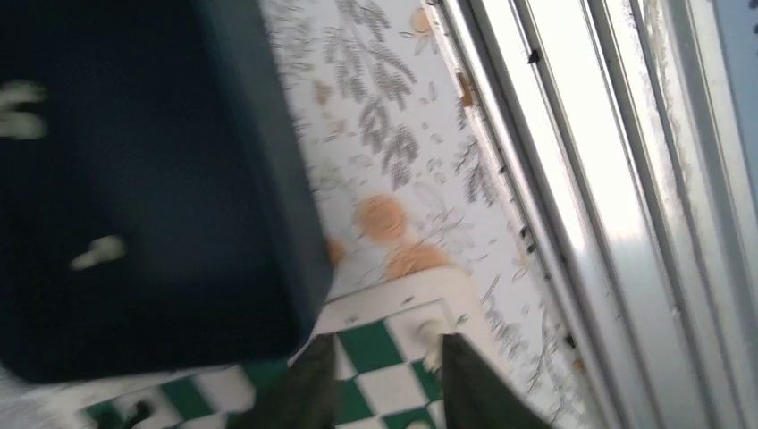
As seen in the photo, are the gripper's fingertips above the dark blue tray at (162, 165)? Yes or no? No
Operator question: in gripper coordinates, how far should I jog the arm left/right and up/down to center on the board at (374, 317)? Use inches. Left: 0.3 in, then down: 3.5 in
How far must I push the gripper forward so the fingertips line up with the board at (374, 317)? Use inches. 4.7 in
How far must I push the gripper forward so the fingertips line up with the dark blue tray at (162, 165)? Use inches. 5.4 in
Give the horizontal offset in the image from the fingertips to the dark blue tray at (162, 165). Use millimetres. Left: 128 mm
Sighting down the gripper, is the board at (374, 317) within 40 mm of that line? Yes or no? No
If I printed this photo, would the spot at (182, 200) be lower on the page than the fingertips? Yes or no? No
